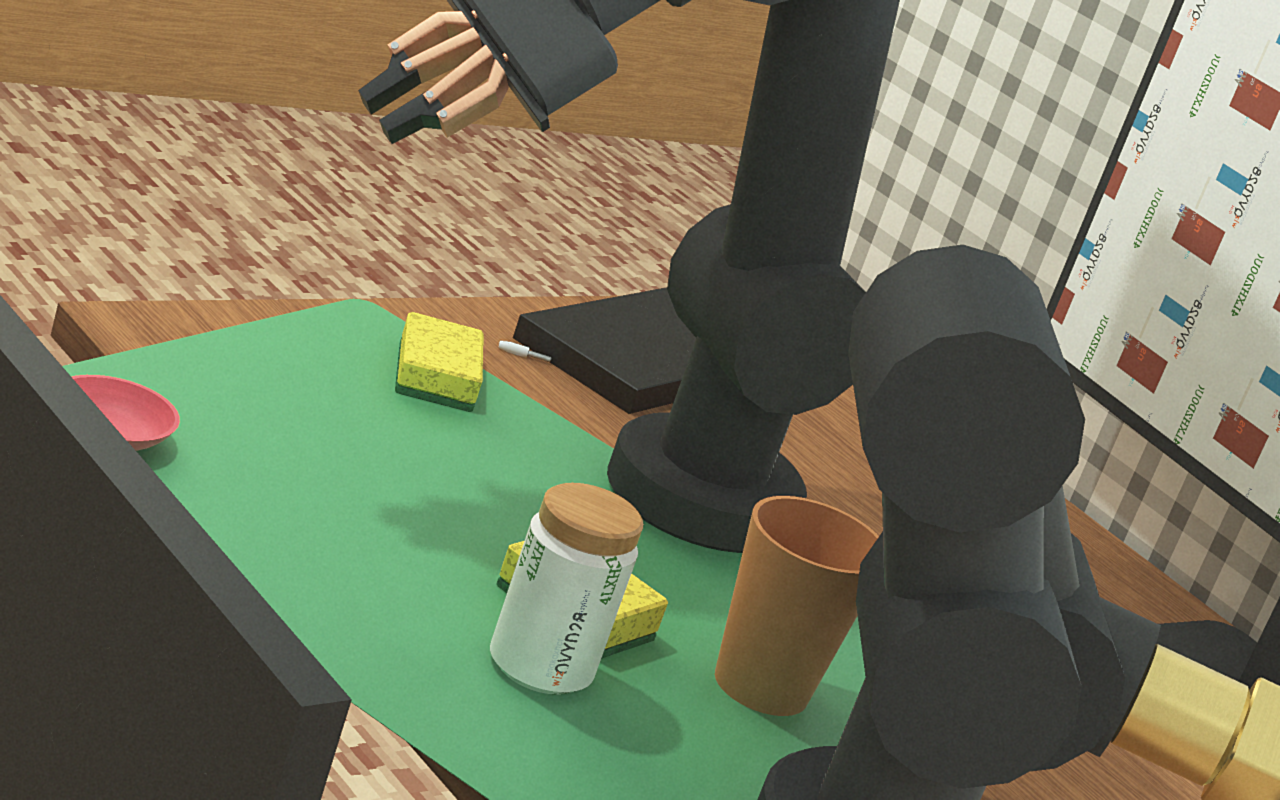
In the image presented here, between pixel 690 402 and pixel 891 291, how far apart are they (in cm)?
41.4

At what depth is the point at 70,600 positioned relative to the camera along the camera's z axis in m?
0.932

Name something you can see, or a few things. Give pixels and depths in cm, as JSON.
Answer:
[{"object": "cup", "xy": [790, 602], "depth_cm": 141.0}, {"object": "jar", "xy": [567, 588], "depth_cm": 135.9}]

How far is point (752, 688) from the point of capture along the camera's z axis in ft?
4.737

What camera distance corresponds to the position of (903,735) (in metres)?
1.232

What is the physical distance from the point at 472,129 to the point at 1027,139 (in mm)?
3031

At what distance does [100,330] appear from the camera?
1.631m

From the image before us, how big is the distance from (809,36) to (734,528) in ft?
1.092

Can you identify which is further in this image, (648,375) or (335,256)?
(335,256)

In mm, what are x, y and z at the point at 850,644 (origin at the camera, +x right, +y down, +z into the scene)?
(135, 157, 1561)

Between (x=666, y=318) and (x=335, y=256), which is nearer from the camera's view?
(x=666, y=318)

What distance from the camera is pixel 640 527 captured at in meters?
1.371

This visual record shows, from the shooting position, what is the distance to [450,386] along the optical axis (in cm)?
168.3

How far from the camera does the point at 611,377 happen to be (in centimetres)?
177.7

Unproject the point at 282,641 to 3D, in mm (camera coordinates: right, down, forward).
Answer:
(-124, 83, 842)

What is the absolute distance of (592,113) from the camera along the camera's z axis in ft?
16.494

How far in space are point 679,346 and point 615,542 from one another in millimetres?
523

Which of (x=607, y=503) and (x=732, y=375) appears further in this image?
(x=732, y=375)
